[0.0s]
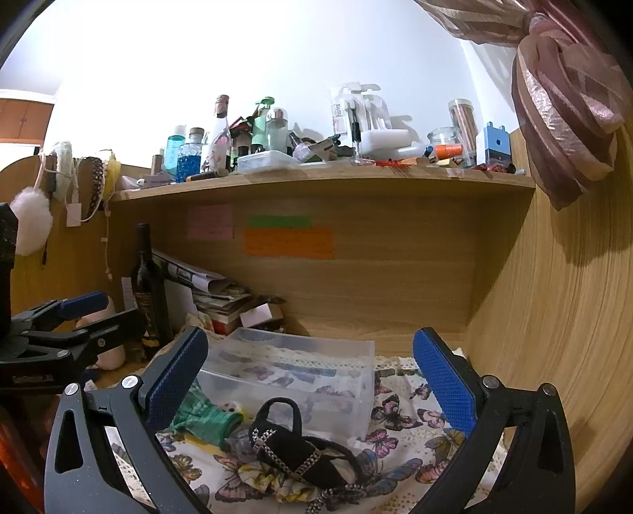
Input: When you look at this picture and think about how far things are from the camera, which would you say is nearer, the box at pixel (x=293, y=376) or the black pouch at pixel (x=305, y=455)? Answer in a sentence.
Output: When the box at pixel (x=293, y=376) and the black pouch at pixel (x=305, y=455) are compared by distance to the camera, the closer is the black pouch.
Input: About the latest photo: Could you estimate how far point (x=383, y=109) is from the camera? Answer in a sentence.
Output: The distance from the camera to point (x=383, y=109) comes out to 41.3 cm.
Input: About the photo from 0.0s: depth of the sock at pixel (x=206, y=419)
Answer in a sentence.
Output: The distance from the camera to the sock at pixel (x=206, y=419) is 22.1 cm.
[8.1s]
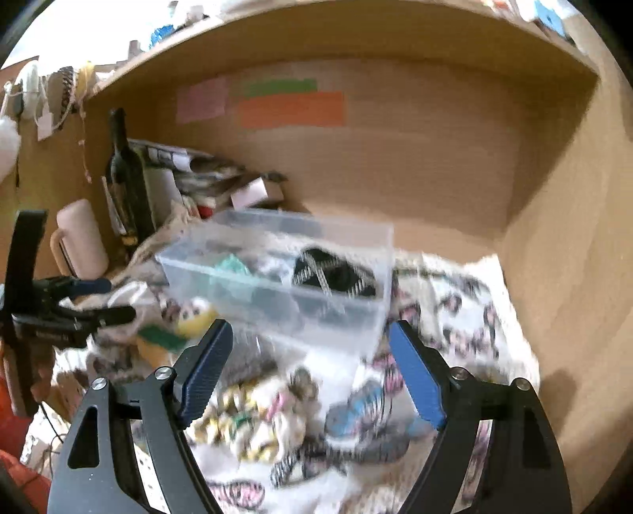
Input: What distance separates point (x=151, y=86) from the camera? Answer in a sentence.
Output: Point (x=151, y=86) has a depth from the camera of 33.0 cm.
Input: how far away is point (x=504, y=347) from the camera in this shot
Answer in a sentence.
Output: Relative to the camera, point (x=504, y=347) sits at a depth of 21.3 cm.
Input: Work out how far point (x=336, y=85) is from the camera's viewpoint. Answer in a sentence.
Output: The range from the camera to point (x=336, y=85) is 33.2 cm.
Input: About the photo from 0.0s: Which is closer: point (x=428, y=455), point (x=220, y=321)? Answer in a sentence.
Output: In the comparison between point (x=428, y=455) and point (x=220, y=321), the closer to the camera is point (x=428, y=455).
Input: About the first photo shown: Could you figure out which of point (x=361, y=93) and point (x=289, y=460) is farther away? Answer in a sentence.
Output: For point (x=361, y=93) versus point (x=289, y=460), the deeper object is point (x=361, y=93).
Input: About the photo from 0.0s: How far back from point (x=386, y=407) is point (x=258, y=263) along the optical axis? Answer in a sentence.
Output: The depth of point (x=258, y=263) exceeds that of point (x=386, y=407) by 24.6 cm.
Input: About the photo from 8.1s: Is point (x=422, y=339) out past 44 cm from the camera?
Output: no
